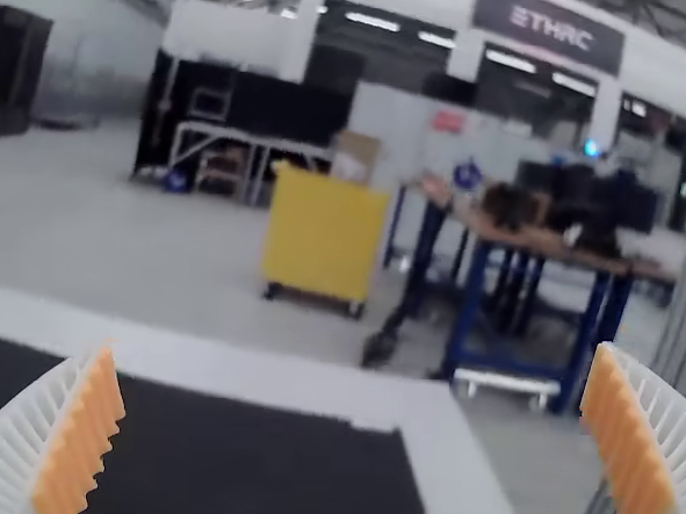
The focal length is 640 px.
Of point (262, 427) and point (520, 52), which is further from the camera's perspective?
point (520, 52)

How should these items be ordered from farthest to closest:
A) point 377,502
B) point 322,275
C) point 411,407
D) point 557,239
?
point 322,275 → point 557,239 → point 411,407 → point 377,502

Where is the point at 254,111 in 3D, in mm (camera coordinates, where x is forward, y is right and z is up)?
(5218, -739, 1218)

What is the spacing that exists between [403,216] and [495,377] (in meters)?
1.922

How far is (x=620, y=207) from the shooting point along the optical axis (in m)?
2.886

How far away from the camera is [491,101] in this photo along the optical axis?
4.711m

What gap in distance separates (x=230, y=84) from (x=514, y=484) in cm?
411.2

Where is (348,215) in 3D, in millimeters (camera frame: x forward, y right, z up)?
(3802, 34, 247)

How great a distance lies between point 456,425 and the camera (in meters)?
1.030

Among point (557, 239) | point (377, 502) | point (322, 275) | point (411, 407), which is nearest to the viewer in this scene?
point (377, 502)

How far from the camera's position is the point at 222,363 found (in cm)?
106.5

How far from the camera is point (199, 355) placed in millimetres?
1067

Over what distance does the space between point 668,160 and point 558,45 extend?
130.3 centimetres

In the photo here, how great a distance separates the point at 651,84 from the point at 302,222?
316.5cm

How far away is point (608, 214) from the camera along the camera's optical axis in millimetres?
2889

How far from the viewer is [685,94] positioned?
4.544m

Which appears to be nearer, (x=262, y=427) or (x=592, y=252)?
(x=262, y=427)

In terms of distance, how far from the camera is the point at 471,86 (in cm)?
471.4

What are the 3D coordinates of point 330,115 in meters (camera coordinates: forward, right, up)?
(5.110, -0.104, 1.152)

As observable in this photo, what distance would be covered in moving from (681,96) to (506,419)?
338.0 cm

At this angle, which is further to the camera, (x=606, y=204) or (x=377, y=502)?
(x=606, y=204)

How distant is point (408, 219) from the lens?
496.5 cm

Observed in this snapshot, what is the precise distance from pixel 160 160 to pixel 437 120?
258.3cm
